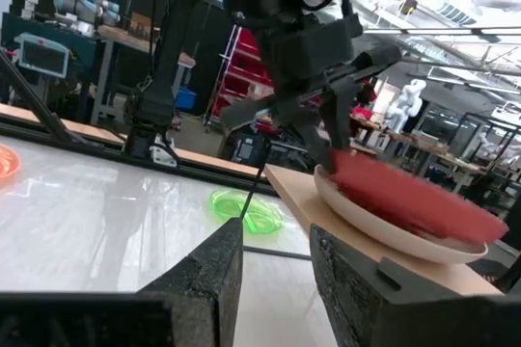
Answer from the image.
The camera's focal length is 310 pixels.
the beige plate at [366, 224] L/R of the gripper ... right
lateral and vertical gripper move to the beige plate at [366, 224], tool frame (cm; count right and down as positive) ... 10.3, 8.7
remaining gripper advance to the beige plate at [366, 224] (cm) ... 15.6
